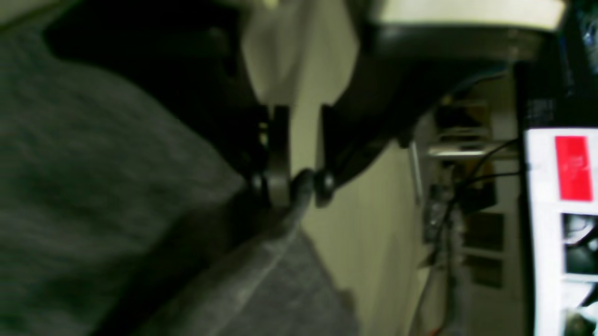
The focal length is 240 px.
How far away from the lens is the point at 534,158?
452 mm

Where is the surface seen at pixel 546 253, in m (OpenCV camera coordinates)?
(0.413, 0.144, 0.408)

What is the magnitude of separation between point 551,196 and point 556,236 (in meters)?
0.07

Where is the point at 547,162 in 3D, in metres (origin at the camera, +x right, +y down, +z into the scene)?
(0.443, -0.009, 0.440)

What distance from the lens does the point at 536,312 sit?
39.3 cm

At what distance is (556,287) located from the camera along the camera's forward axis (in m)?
0.39

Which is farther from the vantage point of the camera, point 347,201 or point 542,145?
point 542,145

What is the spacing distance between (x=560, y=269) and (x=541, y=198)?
0.392ft

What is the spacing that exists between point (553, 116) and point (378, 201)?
389 mm

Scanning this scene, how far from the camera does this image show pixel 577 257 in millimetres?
383

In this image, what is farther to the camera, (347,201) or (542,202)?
(542,202)

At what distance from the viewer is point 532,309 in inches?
15.70

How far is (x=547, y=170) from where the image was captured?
437 millimetres

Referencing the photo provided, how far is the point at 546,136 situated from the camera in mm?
450

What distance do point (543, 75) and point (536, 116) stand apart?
0.09 m

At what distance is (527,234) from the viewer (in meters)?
0.43
